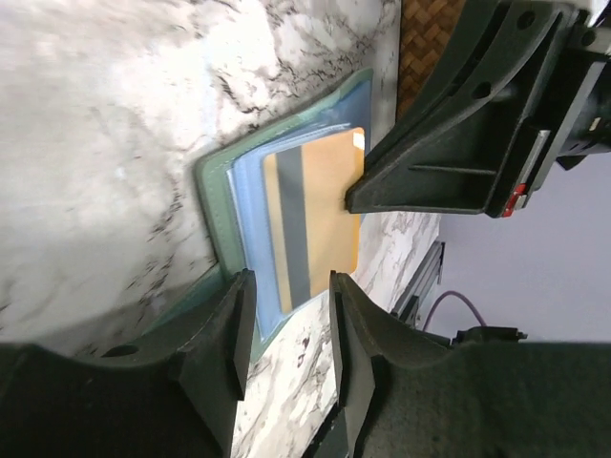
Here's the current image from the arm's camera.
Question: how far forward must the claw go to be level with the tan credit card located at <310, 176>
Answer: 1.8 inches forward.

